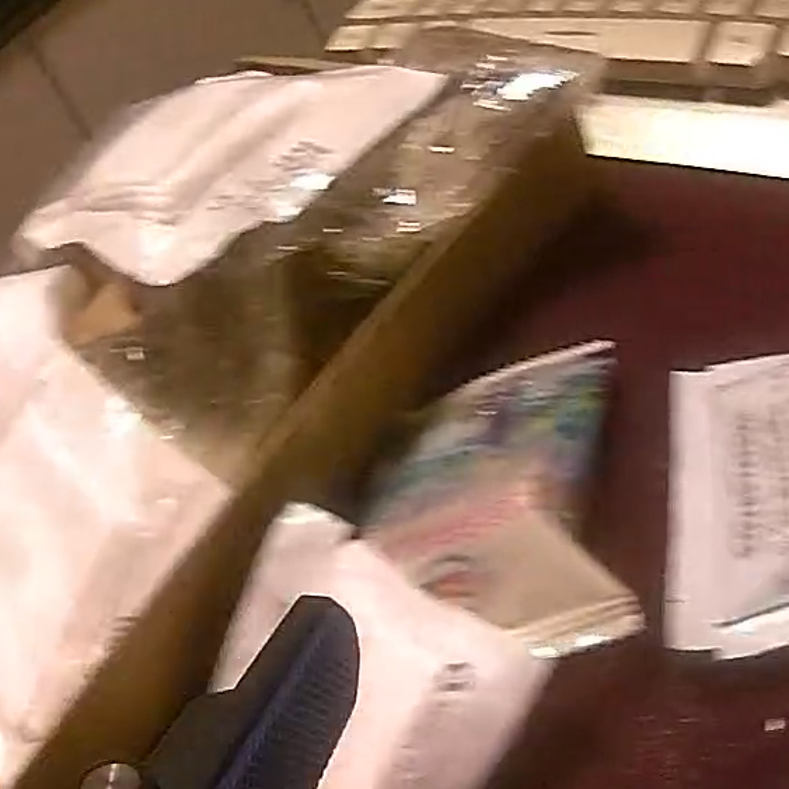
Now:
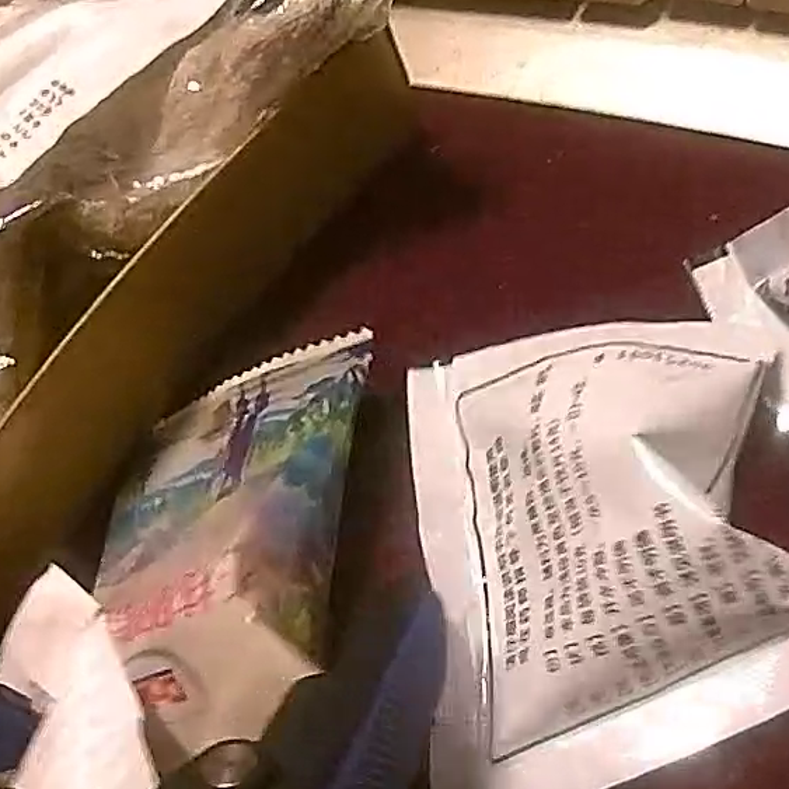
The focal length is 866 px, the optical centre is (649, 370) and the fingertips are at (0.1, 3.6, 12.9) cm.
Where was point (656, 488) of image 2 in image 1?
out of view
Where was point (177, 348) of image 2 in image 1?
[426, 355]
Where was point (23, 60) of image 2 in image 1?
[270, 124]
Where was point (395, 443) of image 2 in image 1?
[640, 416]
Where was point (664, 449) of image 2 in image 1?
out of view
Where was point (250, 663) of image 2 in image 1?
[541, 564]
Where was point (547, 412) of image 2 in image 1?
[778, 400]
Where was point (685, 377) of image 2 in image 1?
out of view
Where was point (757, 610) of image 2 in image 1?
out of view
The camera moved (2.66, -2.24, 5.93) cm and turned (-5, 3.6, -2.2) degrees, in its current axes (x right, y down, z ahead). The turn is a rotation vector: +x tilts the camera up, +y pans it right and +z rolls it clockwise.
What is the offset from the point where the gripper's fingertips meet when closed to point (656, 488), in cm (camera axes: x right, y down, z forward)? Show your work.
In image 1: out of view, so can't triangulate
Depth ≈ 13.2 cm
Right of the camera = (x - centre x) · depth / focal length = (656 - 649) · 13.2 / 866 = 0.1 cm
Down from the camera = (y - centre y) · depth / focal length = (488 - 370) · 13.2 / 866 = 1.8 cm
From the fingertips = (right, down, depth) - fingertips = (0.1, 1.8, 13.2) - (0.1, 3.6, 12.9) = (0.0, -1.8, 0.3) cm
Between the fingers? maybe
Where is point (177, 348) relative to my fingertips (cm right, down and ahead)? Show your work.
In image 1: (426, 355)
Lens distortion: too large to triangulate
Depth ≈ 16.4 cm
Right of the camera ≈ -10.0 cm
Down from the camera ≈ -0.5 cm
From the fingertips = (right, down, depth) - fingertips = (-10.0, -0.5, 16.4) - (0.1, 3.6, 12.9) = (-10.1, -4.1, 3.5) cm
Between the fingers? no
